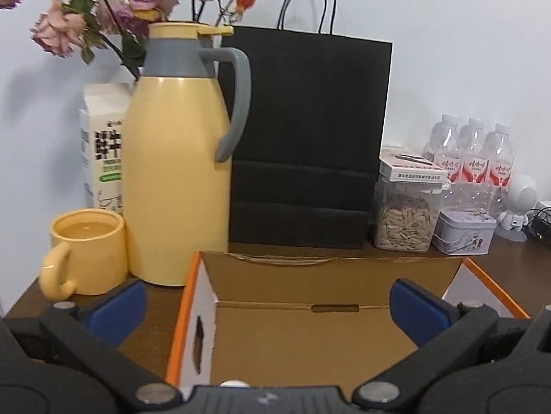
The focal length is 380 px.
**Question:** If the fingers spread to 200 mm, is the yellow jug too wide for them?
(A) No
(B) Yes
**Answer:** (A) No

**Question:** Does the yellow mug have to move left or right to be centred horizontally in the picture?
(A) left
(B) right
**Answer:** (B) right

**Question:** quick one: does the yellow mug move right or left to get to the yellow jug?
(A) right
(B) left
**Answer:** (A) right

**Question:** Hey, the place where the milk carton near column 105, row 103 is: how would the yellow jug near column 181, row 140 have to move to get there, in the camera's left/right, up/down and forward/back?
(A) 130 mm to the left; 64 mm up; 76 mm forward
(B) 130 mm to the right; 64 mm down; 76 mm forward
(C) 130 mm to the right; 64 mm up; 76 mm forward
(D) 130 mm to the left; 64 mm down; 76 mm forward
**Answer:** (A) 130 mm to the left; 64 mm up; 76 mm forward

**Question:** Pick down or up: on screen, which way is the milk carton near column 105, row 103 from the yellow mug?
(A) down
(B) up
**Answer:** (B) up

